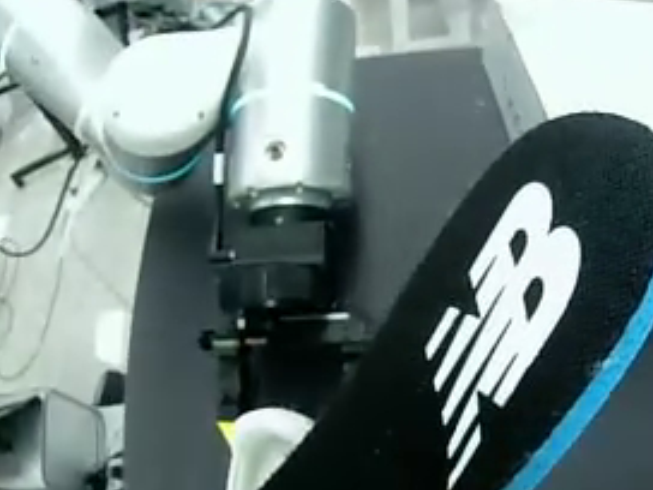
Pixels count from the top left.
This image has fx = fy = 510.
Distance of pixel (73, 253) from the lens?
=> Close to 5.3 feet.
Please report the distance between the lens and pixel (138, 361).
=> Close to 1.5 feet.
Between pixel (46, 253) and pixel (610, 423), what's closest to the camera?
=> Pixel (610, 423).
